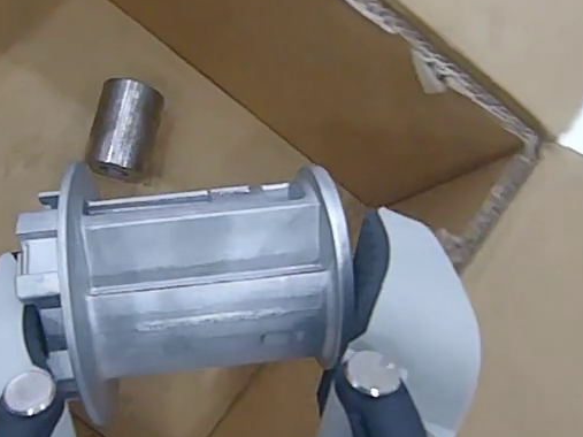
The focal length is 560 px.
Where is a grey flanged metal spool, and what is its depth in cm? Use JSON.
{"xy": [186, 273], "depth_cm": 10.6}
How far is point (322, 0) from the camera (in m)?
0.225
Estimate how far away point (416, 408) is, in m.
0.080
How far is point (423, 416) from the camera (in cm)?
8.4
